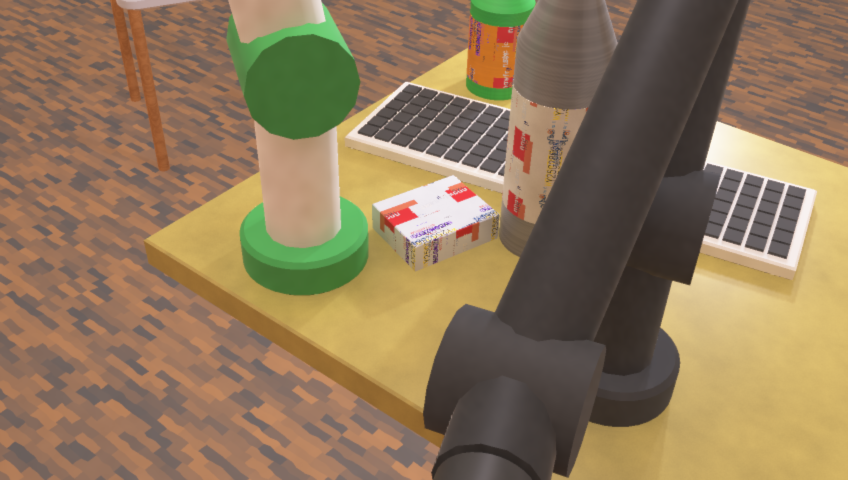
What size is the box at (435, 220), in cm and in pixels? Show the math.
Actual span ~ 9.2 cm
Endpoints: (386, 240), (483, 201)
Span in pixels = sqrt((483 - 386)**2 + (240 - 201)**2) = 105 px
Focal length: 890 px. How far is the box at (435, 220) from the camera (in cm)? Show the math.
Distance from the camera = focal length * actual span / span in pixels = 890 * 9.2 / 105 = 78.0 cm
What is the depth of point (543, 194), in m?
0.713
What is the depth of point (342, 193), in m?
0.830
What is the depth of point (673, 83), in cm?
48.5
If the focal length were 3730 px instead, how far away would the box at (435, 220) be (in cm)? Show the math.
Distance from the camera = focal length * actual span / span in pixels = 3730 * 9.2 / 105 = 326.8 cm
